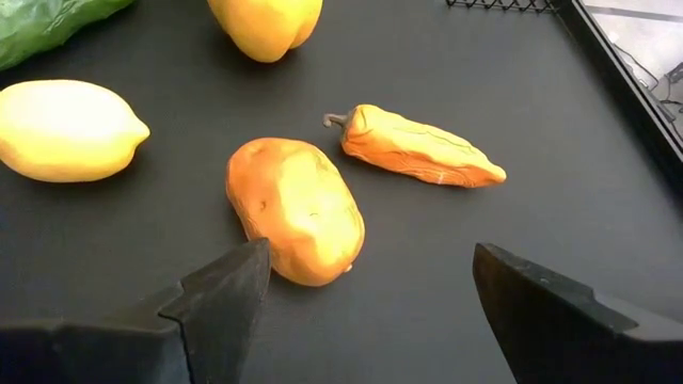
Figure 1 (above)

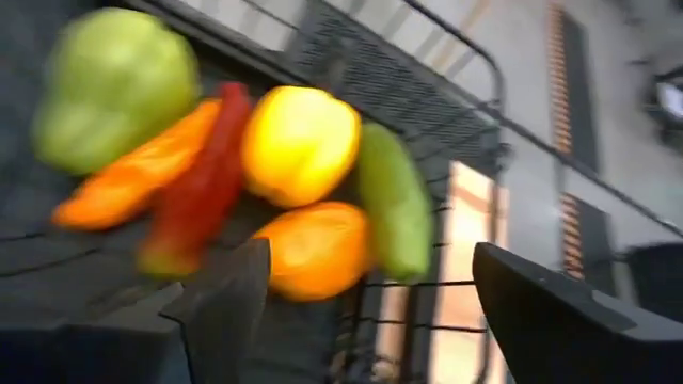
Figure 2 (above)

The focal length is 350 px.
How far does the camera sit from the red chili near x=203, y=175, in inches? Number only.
8
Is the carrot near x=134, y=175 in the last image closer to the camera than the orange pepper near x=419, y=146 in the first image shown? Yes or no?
yes
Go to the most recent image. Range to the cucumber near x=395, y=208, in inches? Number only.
8
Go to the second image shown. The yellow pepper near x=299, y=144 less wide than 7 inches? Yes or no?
yes
